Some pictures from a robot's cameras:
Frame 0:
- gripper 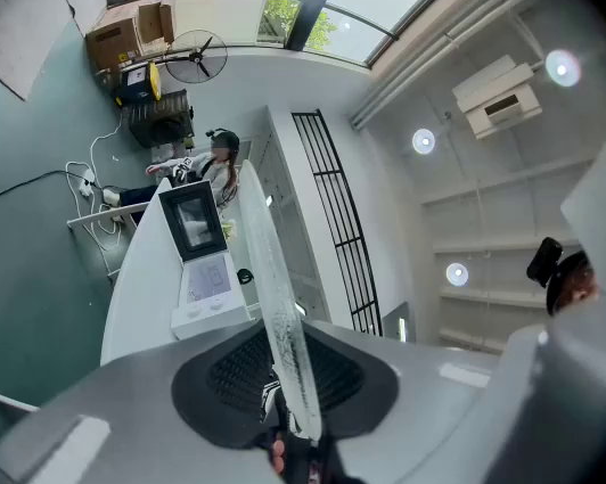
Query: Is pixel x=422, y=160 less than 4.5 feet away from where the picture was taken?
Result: No
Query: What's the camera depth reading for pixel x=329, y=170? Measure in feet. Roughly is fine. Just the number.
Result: 11
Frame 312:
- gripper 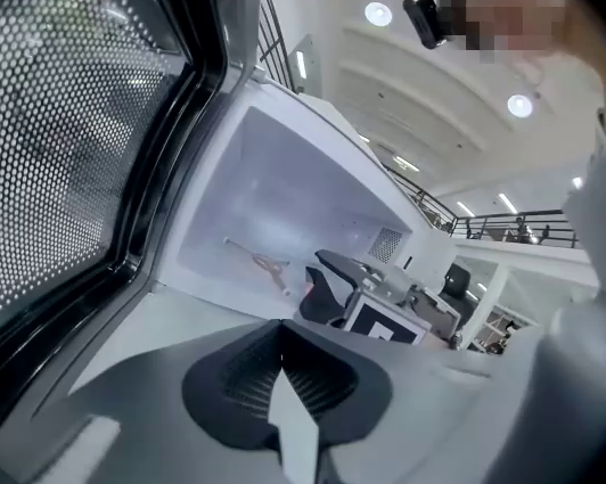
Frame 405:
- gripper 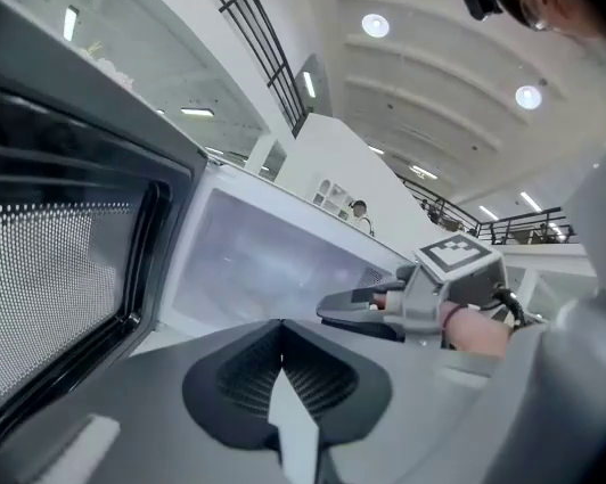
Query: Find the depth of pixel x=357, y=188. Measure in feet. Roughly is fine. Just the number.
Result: 10
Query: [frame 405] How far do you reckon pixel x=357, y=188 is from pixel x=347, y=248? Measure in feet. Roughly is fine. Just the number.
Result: 10
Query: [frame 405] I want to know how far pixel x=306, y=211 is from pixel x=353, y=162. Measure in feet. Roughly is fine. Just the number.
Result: 11
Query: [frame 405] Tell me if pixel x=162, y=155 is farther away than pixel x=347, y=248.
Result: No
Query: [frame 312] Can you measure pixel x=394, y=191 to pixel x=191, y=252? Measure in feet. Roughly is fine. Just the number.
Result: 1
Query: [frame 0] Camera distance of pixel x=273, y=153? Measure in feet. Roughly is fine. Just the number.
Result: 12
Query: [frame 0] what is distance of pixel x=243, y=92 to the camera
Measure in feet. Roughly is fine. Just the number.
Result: 7
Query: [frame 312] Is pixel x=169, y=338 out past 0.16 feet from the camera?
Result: Yes
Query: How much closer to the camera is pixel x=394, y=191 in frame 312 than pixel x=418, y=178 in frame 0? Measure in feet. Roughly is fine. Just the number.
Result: 11
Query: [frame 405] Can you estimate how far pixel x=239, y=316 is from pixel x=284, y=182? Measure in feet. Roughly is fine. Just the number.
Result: 10
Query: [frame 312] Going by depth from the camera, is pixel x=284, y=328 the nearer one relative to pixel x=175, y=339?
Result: Yes
